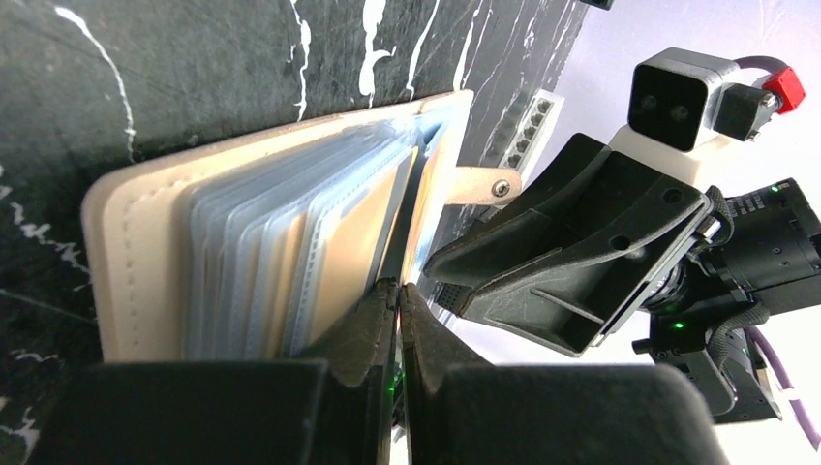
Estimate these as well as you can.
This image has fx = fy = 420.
How far are the tips of the gripper jaws from the beige card holder at (x=132, y=225)? Use mm.
101 mm
